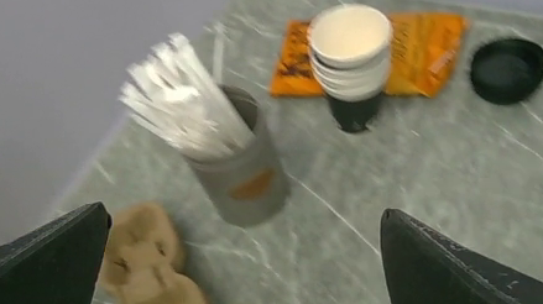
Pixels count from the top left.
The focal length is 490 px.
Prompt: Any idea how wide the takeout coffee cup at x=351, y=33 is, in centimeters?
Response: about 8.9 cm

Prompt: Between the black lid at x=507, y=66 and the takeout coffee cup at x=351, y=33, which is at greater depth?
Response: the black lid

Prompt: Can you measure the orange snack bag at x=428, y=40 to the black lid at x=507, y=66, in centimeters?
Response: about 12.0 cm

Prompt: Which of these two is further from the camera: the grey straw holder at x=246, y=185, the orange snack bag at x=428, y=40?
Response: the orange snack bag

